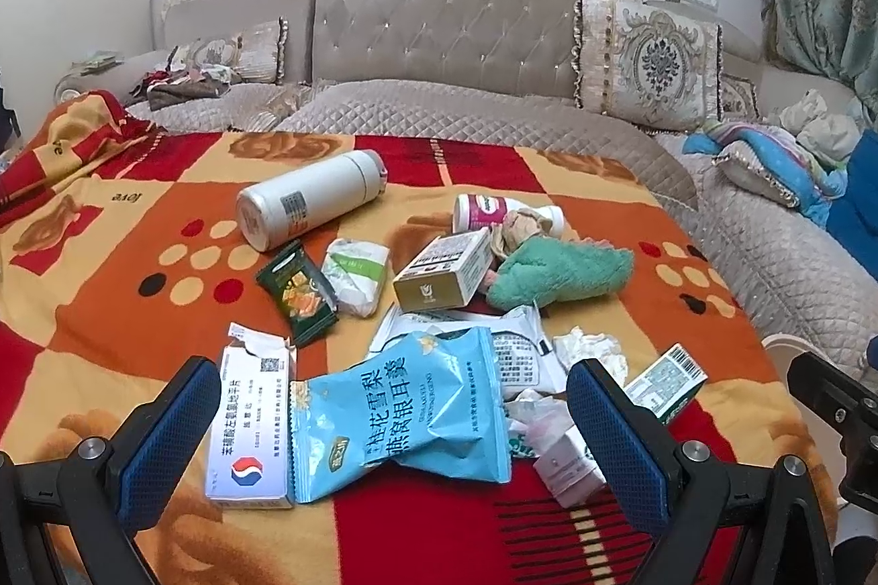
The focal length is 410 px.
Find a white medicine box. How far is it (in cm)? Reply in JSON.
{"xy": [248, 428], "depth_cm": 20.8}
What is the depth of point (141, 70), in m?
1.460
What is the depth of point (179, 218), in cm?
44.0
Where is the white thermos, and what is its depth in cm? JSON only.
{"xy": [308, 199], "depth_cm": 38.6}
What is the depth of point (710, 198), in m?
1.026
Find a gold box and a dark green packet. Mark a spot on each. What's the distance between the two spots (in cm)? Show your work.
Gold box: pixel (442, 272), depth: about 28.1 cm
Dark green packet: pixel (295, 292), depth: about 30.7 cm
Gap in the image plane: about 10.9 cm
Depth gap = 30.7 - 28.1 = 2.6 cm
Straight-line distance = sqrt(gap in the image plane^2 + depth gap^2) = sqrt(10.9^2 + 2.6^2) = 11.2 cm
